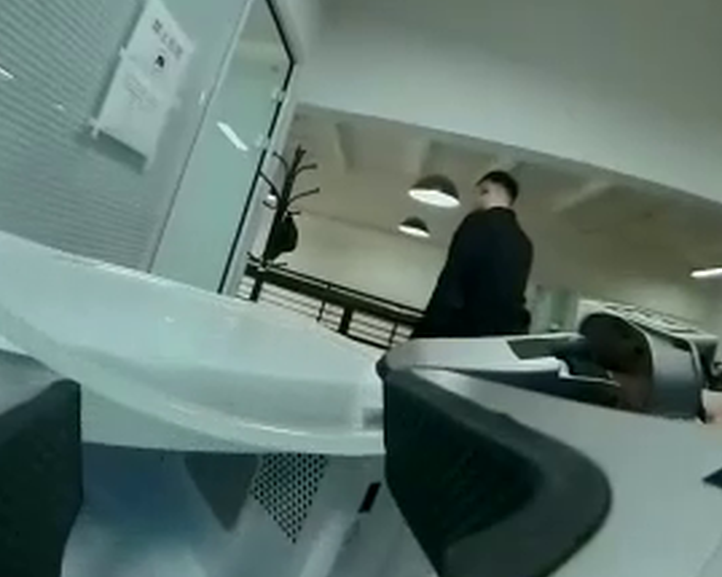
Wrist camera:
<question>Is the point at (444, 33) further away from the camera than the point at (116, 546)? (Y/N)</question>
<answer>Y</answer>
<question>what depth is the point at (358, 97) at
Measure in cm. Say it as you would aloud.</question>
<answer>Two hundred thirty-six centimetres</answer>
<question>Which is further off, the point at (476, 9) or the point at (232, 207)?</question>
<answer>The point at (476, 9)</answer>
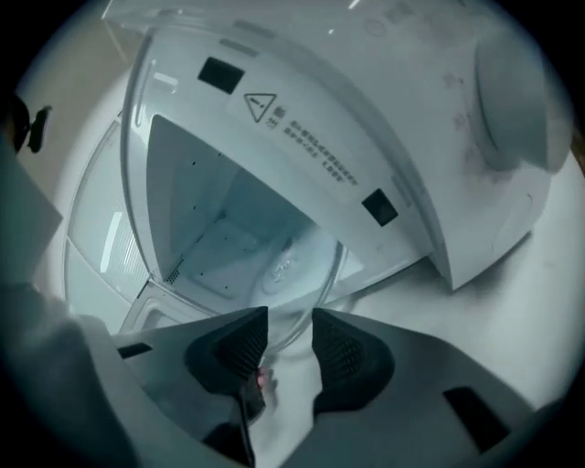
<question>Is the point at (389, 303) further away from the camera than the point at (317, 316)? (Y/N)</question>
<answer>Y</answer>
<question>what depth is the point at (258, 155) at
Measure in cm. Say it as you would aloud.</question>
<answer>Seven centimetres</answer>
<question>Which is further off, the point at (366, 281) or the point at (207, 192)?</question>
<answer>The point at (207, 192)</answer>
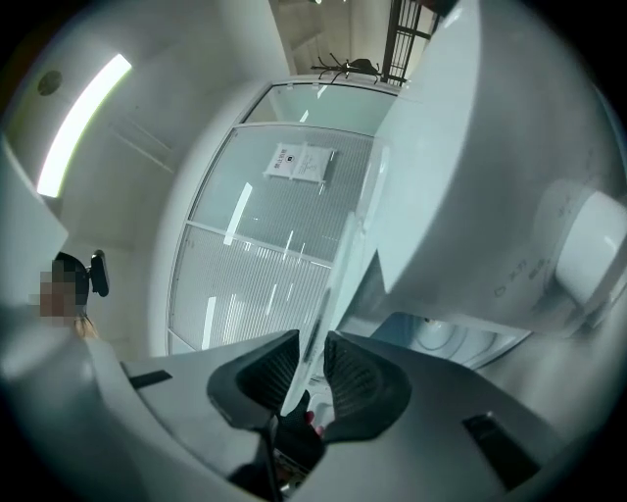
<question>Is the point at (253, 173) further away from the camera than the point at (310, 319)? (Y/N)</question>
<answer>Y</answer>
<question>what depth is the point at (235, 227) at
Measure in cm. Say it as you would aloud.</question>
<answer>One hundred one centimetres</answer>
<question>Which is further off, the point at (304, 243) or the point at (242, 132)?</question>
<answer>The point at (242, 132)</answer>
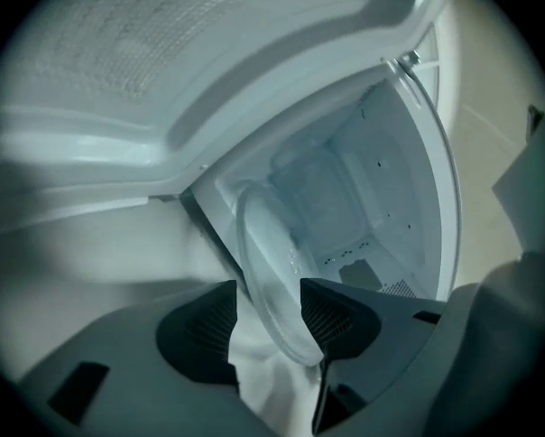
<question>Is the point at (366, 172) further away from the camera than the point at (255, 313)? (Y/N)</question>
<answer>Y</answer>
<question>what depth is the point at (235, 179) at
Measure in cm. Say it as you would aloud.</question>
<answer>Fourteen centimetres</answer>
<question>Which is further off, the point at (375, 197) or the point at (151, 254)?</question>
<answer>The point at (375, 197)</answer>
